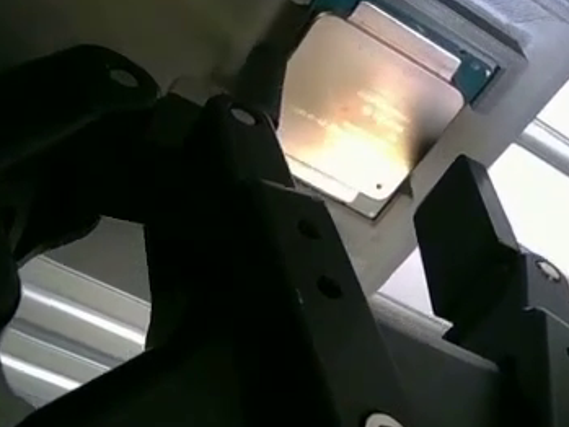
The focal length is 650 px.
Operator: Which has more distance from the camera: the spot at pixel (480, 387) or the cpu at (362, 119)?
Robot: That's the cpu at (362, 119).
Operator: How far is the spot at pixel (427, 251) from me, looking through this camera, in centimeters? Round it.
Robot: Close to 15 cm.
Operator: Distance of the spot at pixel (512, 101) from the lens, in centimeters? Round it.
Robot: It's roughly 16 cm from the lens.
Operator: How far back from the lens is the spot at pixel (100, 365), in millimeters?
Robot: Roughly 248 mm.
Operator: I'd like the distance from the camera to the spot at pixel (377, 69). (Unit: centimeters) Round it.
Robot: Somewhere near 15 cm.
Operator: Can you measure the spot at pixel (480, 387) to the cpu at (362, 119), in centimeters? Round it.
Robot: Best guess: 8 cm.
